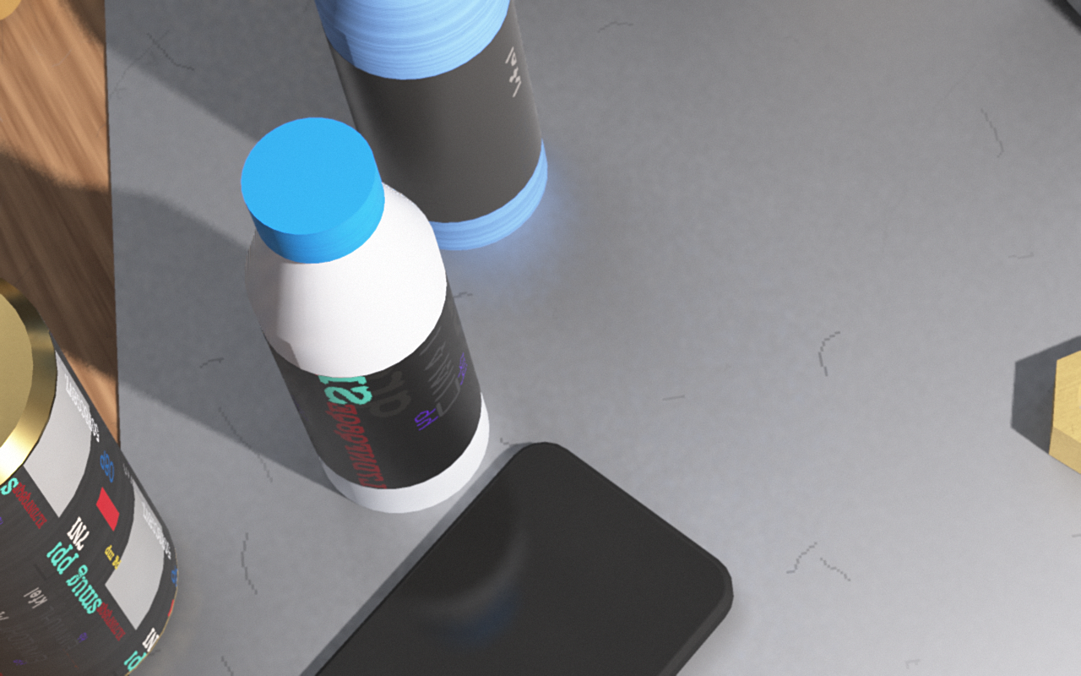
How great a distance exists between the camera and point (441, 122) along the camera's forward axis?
0.653 metres

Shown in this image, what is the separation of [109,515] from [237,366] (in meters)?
0.099

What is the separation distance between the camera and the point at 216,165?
2.400 ft

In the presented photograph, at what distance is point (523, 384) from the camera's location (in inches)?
27.09

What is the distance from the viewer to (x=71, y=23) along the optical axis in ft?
2.501

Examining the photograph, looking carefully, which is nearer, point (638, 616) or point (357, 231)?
point (357, 231)

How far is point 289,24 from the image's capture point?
75.1 cm

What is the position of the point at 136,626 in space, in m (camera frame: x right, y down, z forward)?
(-0.101, 0.072, 0.646)

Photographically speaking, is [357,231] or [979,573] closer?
[357,231]

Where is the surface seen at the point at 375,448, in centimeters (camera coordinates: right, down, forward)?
(-4.1, 2.7, 64.0)

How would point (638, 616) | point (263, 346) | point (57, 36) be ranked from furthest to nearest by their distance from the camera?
point (57, 36), point (263, 346), point (638, 616)

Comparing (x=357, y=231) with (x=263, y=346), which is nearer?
(x=357, y=231)

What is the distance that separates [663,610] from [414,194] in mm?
130

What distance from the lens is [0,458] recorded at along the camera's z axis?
558 millimetres

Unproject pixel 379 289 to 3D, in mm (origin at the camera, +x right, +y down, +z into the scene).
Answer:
(-36, -11, 586)

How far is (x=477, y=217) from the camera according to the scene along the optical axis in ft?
2.282

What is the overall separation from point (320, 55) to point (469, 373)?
139mm

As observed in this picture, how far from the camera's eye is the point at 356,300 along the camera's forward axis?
585 millimetres

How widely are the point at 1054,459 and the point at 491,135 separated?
0.545 feet

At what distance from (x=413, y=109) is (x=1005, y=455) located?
17.5 centimetres

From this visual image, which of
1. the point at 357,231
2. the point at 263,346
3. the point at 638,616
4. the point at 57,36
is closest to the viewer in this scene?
the point at 357,231

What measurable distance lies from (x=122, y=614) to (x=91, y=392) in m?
0.088

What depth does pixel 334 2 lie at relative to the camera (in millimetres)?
623
